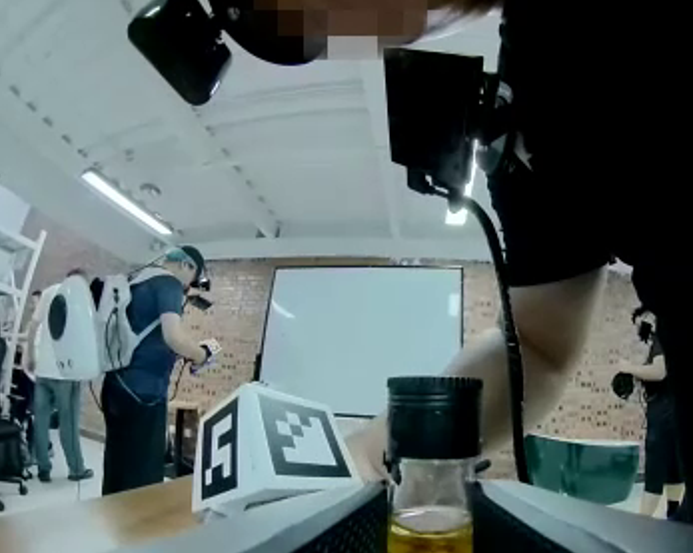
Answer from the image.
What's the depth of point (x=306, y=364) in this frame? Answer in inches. Around 65.5 inches.
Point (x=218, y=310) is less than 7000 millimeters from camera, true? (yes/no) yes
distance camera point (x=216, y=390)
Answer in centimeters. Depth: 313.2 centimeters.
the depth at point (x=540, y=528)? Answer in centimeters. 4.8 centimeters.
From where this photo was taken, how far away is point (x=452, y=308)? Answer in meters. The camera is 1.614 meters from point (x=452, y=308).
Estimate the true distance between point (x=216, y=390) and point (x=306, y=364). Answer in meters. About 2.021 meters apart.
